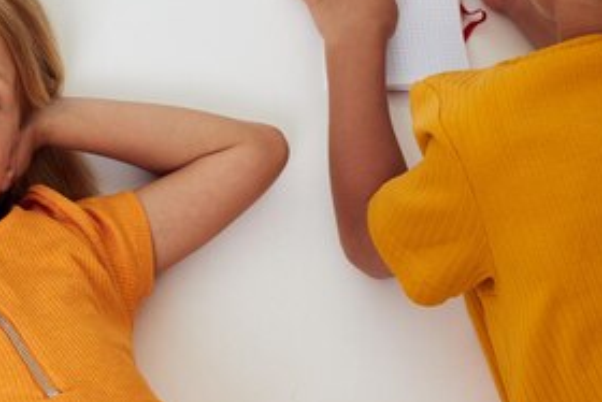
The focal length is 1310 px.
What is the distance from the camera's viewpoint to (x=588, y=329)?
1130 mm

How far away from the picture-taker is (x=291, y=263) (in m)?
1.35

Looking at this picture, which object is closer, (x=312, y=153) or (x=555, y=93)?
(x=555, y=93)

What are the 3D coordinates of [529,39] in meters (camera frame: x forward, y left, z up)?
(1.48, -0.26, 0.18)

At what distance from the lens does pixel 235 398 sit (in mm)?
1287

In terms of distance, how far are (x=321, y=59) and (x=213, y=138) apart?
195 mm

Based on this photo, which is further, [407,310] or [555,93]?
[407,310]

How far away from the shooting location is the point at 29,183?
1.31m

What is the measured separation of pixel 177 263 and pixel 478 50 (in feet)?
1.41

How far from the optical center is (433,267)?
1.19m

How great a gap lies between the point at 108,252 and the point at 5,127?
6.0 inches

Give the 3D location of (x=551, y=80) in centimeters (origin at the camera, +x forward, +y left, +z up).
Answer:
(110, -21, 10)

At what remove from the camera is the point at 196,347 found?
4.25ft

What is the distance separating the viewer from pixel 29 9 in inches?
50.9

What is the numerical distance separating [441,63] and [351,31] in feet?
0.36

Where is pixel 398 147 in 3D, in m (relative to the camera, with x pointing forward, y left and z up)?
(1.37, -0.10, 0.06)

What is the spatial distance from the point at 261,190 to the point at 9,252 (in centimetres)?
28

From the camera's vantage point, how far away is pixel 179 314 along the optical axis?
4.27 feet

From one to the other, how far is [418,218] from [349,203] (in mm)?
160

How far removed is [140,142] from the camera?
4.22ft
